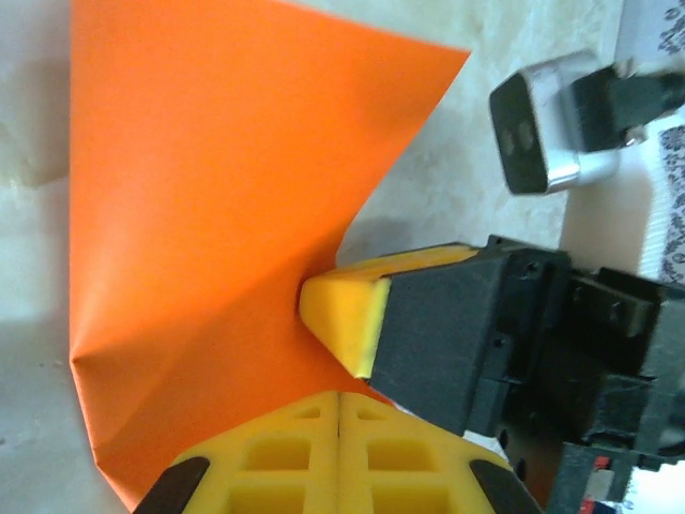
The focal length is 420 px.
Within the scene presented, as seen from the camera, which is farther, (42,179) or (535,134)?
(535,134)

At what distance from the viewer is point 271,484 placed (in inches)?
2.33

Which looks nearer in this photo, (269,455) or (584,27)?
(269,455)

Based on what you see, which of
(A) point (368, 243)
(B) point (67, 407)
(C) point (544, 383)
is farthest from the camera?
(A) point (368, 243)

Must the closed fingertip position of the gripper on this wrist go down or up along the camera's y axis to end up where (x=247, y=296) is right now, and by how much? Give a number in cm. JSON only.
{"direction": "up", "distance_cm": 2.3}

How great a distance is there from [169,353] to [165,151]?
0.184ft

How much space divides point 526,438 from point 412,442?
73mm

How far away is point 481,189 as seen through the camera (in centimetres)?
26.6

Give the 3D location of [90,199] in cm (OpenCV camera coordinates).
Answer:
(-5.6, -1.4, 9.5)

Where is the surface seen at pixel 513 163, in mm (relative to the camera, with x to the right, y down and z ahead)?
(62, -34, 146)

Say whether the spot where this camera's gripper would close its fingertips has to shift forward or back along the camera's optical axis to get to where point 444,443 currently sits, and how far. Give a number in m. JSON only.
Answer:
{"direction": "back", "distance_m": 0.024}

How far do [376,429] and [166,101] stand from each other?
9.0 centimetres

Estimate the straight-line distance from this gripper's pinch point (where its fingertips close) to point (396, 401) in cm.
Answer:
4.4

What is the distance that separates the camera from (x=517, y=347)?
0.134m

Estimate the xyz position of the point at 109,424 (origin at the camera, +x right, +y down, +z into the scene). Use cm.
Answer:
(-5.9, 4.3, 10.9)

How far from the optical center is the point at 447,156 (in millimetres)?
226

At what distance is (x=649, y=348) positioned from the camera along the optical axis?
10.2 cm

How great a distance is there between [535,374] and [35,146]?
14.7 centimetres

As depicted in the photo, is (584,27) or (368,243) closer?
(368,243)

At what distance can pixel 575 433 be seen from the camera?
0.110 metres

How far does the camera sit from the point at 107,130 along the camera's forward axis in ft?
0.312

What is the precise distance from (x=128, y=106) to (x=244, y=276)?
58 millimetres

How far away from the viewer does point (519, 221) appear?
33.4 centimetres

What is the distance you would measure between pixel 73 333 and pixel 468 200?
21.8cm

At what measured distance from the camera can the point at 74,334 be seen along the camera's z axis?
9.8 cm

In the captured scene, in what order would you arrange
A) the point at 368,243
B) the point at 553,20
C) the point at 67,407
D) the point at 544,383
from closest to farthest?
the point at 67,407 → the point at 544,383 → the point at 368,243 → the point at 553,20

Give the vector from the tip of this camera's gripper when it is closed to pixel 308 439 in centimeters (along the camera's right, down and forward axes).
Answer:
(-0.5, -0.4, -2.2)
